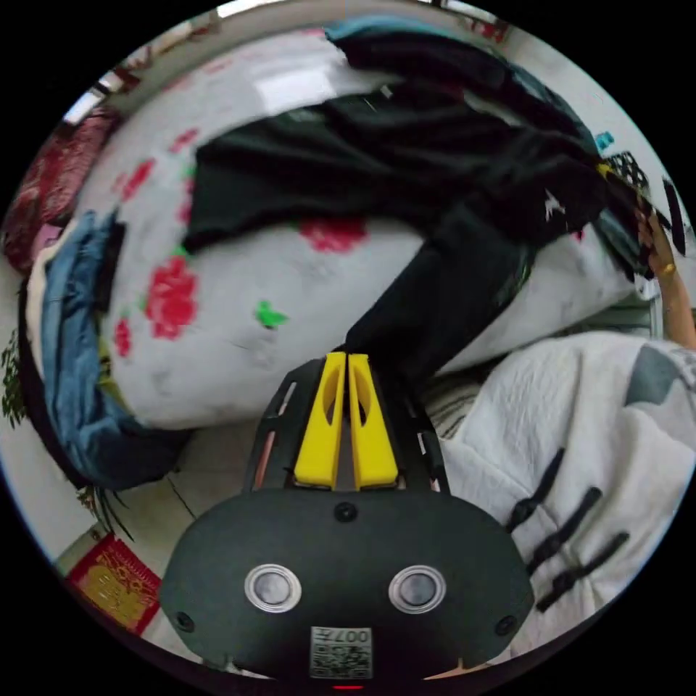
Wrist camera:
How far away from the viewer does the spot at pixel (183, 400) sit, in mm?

Roughly 233 mm from the viewpoint.

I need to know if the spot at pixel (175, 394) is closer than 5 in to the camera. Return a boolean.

false

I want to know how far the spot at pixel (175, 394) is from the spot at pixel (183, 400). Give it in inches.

0.6 in

